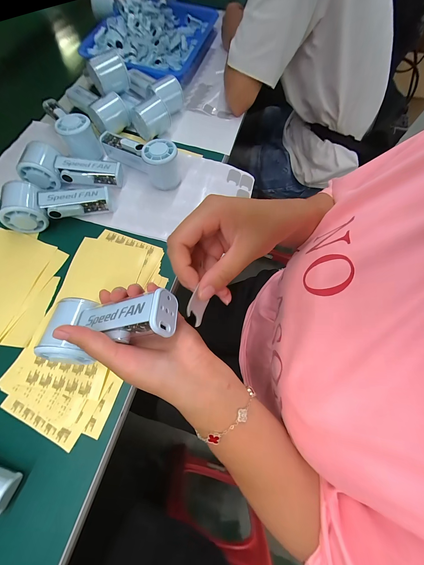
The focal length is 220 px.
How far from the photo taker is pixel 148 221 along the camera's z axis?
35.9 cm

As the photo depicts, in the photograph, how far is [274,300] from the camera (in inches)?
14.34

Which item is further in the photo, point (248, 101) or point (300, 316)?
point (248, 101)

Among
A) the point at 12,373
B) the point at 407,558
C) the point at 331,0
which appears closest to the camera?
the point at 407,558

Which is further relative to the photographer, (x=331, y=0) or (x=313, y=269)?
(x=331, y=0)

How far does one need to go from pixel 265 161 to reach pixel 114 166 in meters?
0.491

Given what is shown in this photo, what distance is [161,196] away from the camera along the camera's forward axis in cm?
37.8

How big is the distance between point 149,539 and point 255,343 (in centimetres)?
39.2

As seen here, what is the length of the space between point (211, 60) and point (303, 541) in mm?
876

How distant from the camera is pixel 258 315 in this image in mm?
380

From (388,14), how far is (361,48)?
0.064m

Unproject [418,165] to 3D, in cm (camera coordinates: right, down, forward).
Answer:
(17.4, -9.9, 18.6)

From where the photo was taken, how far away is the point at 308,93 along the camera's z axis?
0.508 metres

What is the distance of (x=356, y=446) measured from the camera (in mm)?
155

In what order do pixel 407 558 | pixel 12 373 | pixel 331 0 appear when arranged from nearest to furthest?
pixel 407 558
pixel 12 373
pixel 331 0

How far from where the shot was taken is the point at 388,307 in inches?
6.89

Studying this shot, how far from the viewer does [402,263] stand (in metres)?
0.173

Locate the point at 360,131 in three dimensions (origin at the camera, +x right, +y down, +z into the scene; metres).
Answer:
(0.377, -0.384, 0.556)

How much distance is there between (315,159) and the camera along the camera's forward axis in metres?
0.587

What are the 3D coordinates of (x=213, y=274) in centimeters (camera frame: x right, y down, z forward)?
(0.1, -0.6, 17.4)

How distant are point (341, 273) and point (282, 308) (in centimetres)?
7.1

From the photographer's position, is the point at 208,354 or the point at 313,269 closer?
the point at 208,354

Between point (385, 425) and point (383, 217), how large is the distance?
0.158 metres
